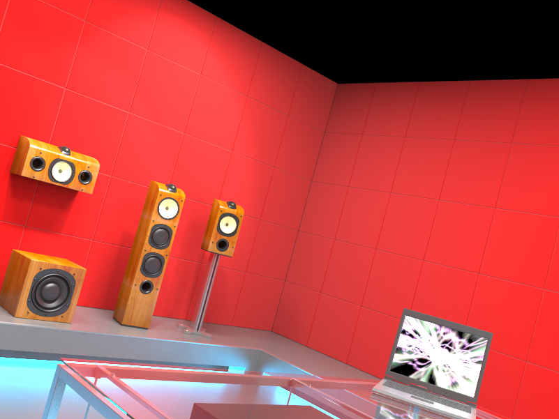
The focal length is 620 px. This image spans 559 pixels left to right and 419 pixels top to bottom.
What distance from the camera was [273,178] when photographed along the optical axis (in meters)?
5.71

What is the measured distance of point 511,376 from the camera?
4129 mm

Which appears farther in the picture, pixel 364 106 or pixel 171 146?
pixel 364 106

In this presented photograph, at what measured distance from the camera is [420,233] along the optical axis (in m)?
4.94

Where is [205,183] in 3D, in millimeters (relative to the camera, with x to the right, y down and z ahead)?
(-621, -223, 5240)

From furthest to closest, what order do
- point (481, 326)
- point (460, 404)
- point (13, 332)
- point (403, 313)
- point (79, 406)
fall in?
1. point (481, 326)
2. point (13, 332)
3. point (79, 406)
4. point (403, 313)
5. point (460, 404)

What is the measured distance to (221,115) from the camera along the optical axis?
207 inches

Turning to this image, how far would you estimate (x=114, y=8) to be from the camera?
14.9ft

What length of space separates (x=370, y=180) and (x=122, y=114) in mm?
2176

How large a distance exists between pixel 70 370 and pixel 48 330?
8.01ft

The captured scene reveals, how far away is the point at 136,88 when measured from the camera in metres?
4.73

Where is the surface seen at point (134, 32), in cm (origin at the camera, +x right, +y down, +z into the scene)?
(-108, -132, 467)

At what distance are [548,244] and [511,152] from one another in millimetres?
761

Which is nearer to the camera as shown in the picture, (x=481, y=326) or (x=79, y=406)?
(x=79, y=406)

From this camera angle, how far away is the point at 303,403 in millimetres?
1675

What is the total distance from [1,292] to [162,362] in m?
1.20

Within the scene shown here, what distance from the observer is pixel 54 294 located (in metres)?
3.90

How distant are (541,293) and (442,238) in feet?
2.97

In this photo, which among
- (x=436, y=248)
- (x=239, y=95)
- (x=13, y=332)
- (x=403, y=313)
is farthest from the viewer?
(x=239, y=95)

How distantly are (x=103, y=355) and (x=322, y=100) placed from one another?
3203 millimetres

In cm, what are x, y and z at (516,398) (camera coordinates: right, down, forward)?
(158, 126, 407)

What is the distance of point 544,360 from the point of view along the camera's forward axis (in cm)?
399

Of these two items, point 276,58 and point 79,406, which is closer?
point 79,406
